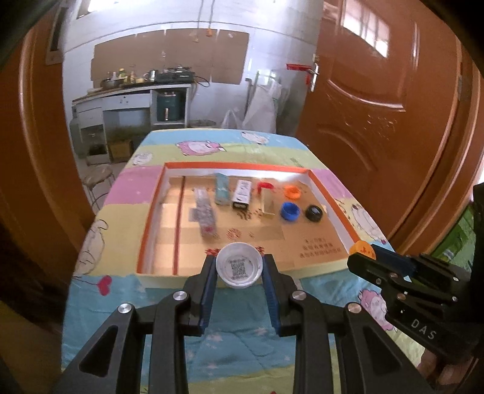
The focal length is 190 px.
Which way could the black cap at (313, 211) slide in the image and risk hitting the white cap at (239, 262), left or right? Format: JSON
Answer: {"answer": "left"}
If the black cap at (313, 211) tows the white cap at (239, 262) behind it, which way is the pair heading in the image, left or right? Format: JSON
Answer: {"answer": "right"}
